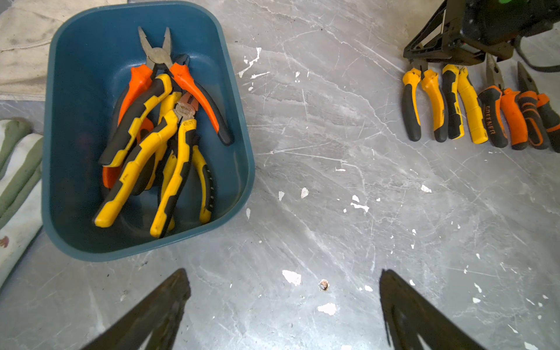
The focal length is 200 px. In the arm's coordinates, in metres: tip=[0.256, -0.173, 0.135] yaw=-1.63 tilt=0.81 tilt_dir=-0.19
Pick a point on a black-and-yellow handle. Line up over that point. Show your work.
Black-and-yellow handle: at (113, 156)
Going straight down, the gripper lands at: (266, 258)
Gap right in the image ≈ -0.140 m
Gap up in the image ≈ 0.083 m
Image right, in the arm's axes = (cos(yaw), sin(yaw)) = (cos(-1.63), sin(-1.63)) = (-0.059, -0.998)
Image up, in the arm's axes = (-sin(yaw), cos(yaw)) = (0.998, -0.059)
Move = gap right × image right + gap up × image up = -0.140 × (-0.059, -0.998) + 0.083 × (0.998, -0.059) = (0.091, 0.135) m
Goal = tip + move = (0.256, -0.173) + (0.091, 0.135) = (0.347, -0.038) m
Distance to move = √(0.091² + 0.135²) = 0.163 m
Lined up before the move (within 0.02 m)? 0.163 ≥ 0.02, so no
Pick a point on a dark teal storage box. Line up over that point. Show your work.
Dark teal storage box: at (96, 49)
Going straight down, the gripper lands at: (266, 258)
Gap right in the image ≈ -0.210 m
Gap up in the image ≈ 0.219 m
Image right, in the arm's axes = (cos(yaw), sin(yaw)) = (cos(-1.63), sin(-1.63)) = (-0.059, -0.998)
Image up, in the arm's axes = (-sin(yaw), cos(yaw)) = (0.998, -0.059)
Move = gap right × image right + gap up × image up = -0.210 × (-0.059, -0.998) + 0.219 × (0.998, -0.059) = (0.231, 0.197) m
Goal = tip + move = (0.256, -0.173) + (0.231, 0.197) = (0.487, 0.024) m
Distance to move = √(0.231² + 0.197²) = 0.304 m
Lined up before the move (within 0.02 m)? 0.304 ≥ 0.02, so no
